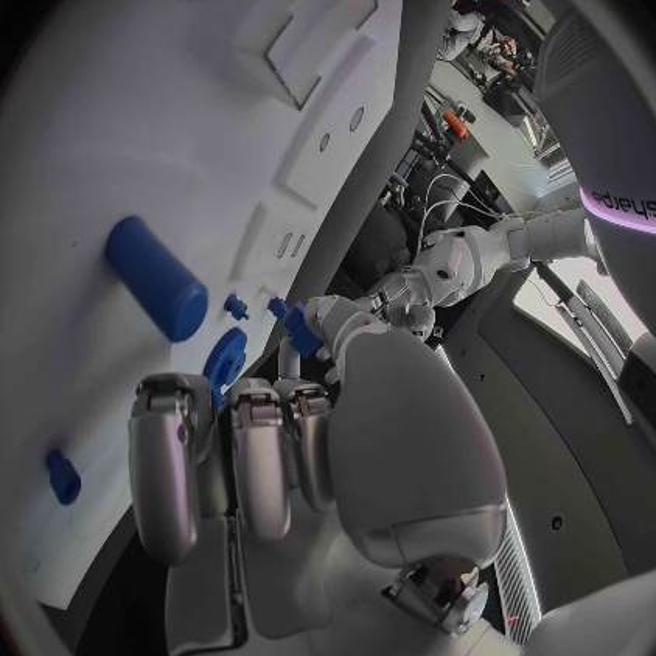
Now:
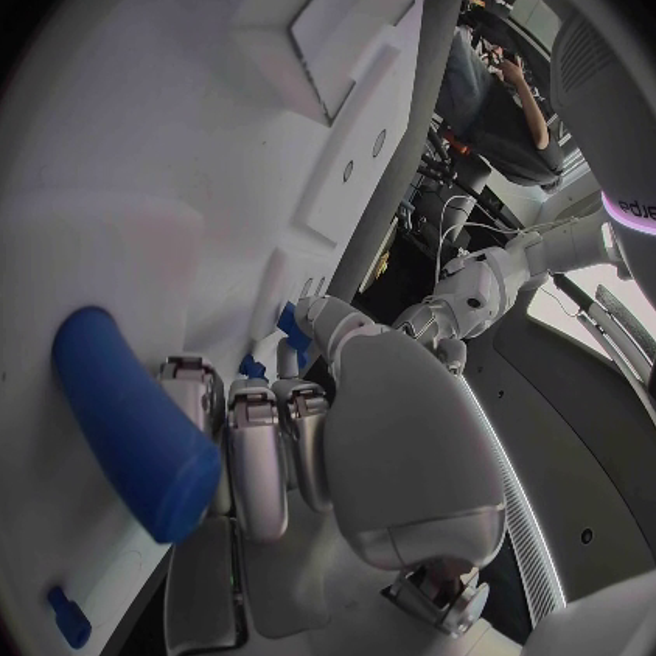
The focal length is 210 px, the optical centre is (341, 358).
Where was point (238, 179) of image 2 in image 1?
[232, 147]
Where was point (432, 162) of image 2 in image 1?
[428, 141]
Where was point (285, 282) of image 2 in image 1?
[266, 231]
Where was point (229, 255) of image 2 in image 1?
[222, 202]
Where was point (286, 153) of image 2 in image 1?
[270, 128]
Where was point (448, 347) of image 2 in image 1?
[418, 313]
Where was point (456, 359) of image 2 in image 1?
[423, 323]
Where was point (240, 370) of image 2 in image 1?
[225, 306]
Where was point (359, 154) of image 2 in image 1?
[335, 128]
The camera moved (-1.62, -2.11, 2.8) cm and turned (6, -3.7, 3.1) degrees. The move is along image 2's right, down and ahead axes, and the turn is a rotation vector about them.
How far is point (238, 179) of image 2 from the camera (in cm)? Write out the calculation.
Match in image 1: (232, 147)
Lens distortion: too large to triangulate
Estimated depth ≈ 5.9 cm
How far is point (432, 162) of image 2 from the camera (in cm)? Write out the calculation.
Match in image 1: (428, 141)
Lens distortion: too large to triangulate
Estimated depth ≈ 63.3 cm
